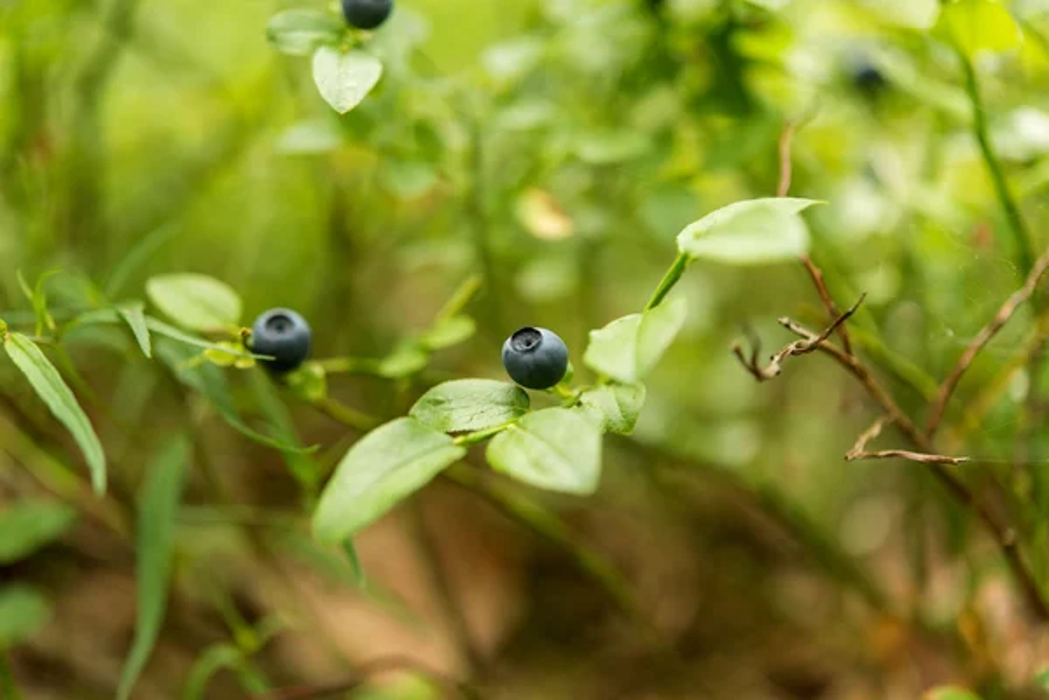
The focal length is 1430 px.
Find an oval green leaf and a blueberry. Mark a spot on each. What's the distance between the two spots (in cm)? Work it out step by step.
Oval green leaf: pixel (380, 476), depth ≈ 15.4 cm
Blueberry: pixel (535, 357), depth ≈ 16.4 cm
Difference in the image plane ≈ 2.1 cm
Depth difference = 16.4 - 15.4 = 1.0 cm
Total distance = sqrt(difference in the image plane^2 + depth difference^2) = sqrt(2.1^2 + 1.0^2) = 2.3 cm
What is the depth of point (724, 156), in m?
0.228
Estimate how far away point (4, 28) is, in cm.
23.7
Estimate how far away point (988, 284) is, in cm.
20.3
